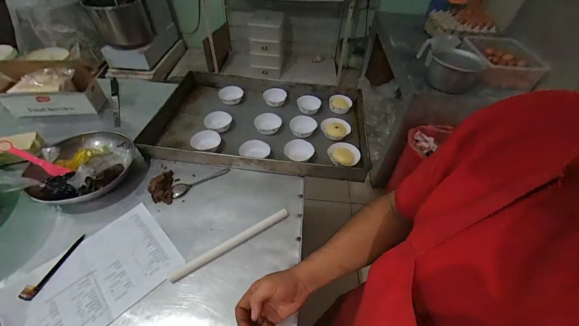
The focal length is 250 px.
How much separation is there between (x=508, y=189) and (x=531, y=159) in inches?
1.11

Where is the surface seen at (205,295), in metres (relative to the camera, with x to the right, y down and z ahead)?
(-0.168, 0.265, 0.502)

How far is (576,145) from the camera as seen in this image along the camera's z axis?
0.602 feet

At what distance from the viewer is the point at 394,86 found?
2.296 meters

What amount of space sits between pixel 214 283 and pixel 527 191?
0.519m

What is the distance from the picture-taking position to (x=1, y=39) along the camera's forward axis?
1.704 metres

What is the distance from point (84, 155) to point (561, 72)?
1900 mm

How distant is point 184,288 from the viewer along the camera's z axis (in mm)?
508

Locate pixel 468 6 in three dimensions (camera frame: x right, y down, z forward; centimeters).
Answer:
(106.6, -93.2, 149.8)

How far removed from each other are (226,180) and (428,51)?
4.231 ft

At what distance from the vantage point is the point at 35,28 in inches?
69.24

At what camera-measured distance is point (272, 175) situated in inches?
28.08

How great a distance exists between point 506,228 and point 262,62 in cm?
232.1

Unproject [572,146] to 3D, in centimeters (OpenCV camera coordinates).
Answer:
(20.9, -1.2, 18.5)

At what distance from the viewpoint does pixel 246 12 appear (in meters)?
2.183

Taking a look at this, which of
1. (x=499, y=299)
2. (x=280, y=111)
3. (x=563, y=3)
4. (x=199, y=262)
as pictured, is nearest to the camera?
(x=499, y=299)

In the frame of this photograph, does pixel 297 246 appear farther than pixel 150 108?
No

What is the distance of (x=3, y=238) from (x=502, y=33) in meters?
2.151

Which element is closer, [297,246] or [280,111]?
[297,246]

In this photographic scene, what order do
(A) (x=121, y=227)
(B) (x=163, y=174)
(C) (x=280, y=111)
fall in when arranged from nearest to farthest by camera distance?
1. (A) (x=121, y=227)
2. (B) (x=163, y=174)
3. (C) (x=280, y=111)

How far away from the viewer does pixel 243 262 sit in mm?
546

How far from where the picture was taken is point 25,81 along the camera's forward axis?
768mm

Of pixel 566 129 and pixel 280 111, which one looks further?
pixel 280 111
